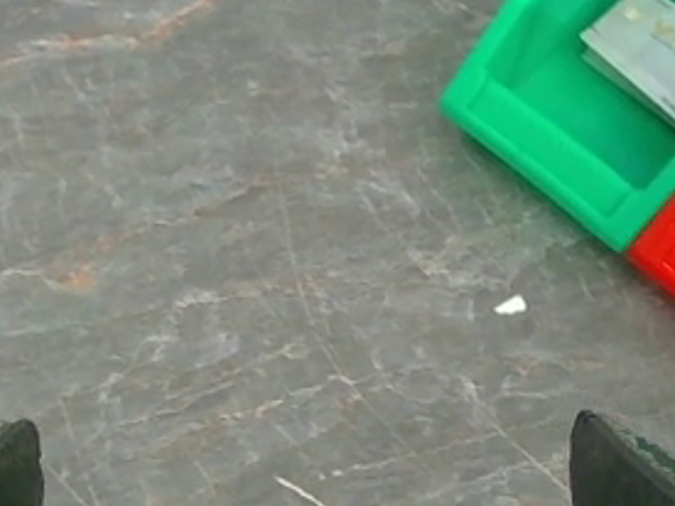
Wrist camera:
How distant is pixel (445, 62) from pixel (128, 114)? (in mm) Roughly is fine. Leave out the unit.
181
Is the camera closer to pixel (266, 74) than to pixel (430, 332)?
No.
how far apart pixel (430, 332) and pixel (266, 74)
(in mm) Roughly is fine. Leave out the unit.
175
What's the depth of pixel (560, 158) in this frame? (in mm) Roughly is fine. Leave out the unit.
480
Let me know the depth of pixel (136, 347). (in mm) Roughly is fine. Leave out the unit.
441
